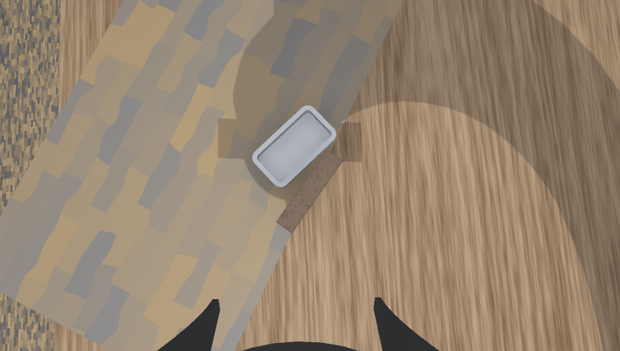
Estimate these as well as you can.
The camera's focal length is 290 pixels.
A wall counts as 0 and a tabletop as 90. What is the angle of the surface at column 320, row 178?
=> 90 degrees
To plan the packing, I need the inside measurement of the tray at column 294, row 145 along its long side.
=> 6.5 centimeters
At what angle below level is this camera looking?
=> 85 degrees
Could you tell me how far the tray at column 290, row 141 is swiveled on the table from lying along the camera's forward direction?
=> 51 degrees
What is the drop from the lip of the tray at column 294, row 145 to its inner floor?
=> 0.8 centimeters
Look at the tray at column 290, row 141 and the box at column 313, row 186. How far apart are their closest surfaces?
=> 0.9 centimeters
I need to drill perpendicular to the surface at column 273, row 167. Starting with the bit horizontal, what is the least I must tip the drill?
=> 90 degrees
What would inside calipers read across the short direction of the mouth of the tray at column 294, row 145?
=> 3.3 centimeters
